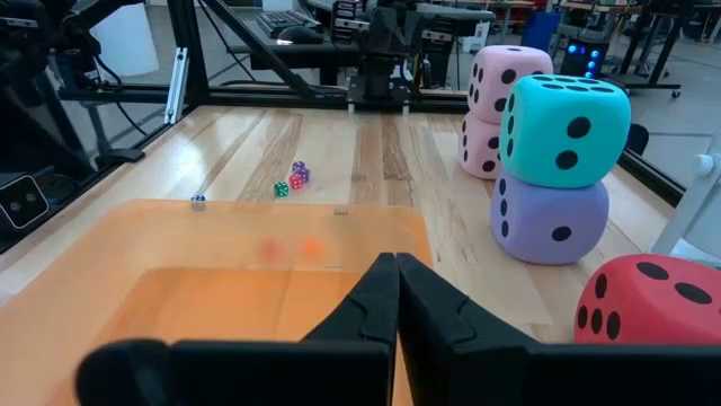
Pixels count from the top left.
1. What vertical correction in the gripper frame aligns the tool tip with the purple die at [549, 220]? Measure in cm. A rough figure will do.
down 7 cm
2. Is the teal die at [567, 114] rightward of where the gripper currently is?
yes
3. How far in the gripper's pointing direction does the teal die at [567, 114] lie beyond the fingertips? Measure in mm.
about 191 mm
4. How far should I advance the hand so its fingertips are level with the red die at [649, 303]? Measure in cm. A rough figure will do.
about 8 cm
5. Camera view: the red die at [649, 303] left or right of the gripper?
right
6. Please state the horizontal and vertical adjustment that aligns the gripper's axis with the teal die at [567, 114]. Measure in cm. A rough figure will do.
right 15 cm; up 2 cm
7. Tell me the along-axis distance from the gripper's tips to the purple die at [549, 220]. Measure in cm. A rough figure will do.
about 20 cm
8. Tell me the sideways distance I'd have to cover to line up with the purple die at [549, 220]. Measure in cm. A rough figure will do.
right 16 cm
